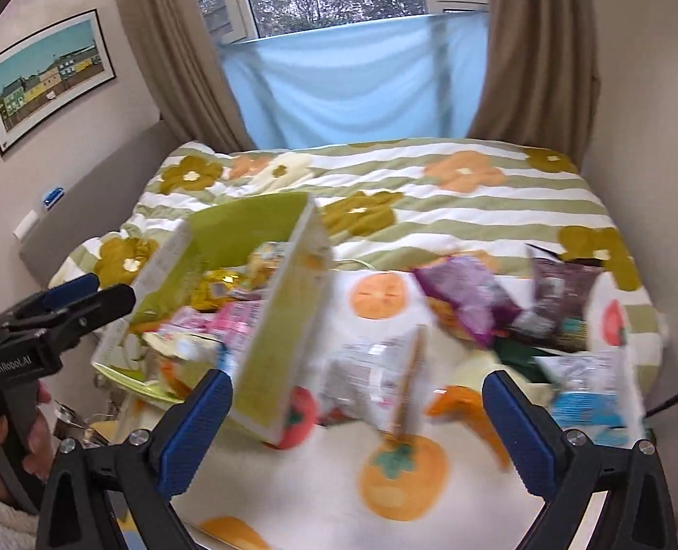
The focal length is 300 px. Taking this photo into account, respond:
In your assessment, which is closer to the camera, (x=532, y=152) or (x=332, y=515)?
(x=332, y=515)

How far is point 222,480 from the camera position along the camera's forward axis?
27.0 centimetres

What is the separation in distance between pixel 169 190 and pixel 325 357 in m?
1.119

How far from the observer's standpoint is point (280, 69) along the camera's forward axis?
123.7 centimetres

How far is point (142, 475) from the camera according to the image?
5.1 centimetres

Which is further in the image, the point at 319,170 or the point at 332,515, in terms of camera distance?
the point at 319,170

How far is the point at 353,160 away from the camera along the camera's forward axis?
3.609ft

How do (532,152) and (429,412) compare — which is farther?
(532,152)

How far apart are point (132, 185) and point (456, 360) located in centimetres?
147.7

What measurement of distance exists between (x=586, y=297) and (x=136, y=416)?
0.623 meters

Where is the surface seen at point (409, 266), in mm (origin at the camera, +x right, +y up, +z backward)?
(163, 21, -682)

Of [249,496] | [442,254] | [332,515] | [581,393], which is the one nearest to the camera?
[581,393]

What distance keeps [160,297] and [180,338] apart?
185 mm

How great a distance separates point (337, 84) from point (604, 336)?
1.464 metres

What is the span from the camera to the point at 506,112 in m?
1.003

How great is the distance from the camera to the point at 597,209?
64.6 centimetres

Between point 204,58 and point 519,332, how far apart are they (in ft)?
5.371

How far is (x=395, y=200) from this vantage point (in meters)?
0.874

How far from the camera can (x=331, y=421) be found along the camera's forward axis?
292mm

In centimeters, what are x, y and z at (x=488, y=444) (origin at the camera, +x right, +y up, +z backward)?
(15.1, -17.2, -24.0)

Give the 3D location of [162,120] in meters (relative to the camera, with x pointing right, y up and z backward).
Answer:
(-0.998, 0.873, -1.295)

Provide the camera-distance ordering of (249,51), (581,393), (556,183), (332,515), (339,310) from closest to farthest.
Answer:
(581,393)
(332,515)
(339,310)
(556,183)
(249,51)

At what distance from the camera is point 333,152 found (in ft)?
3.792
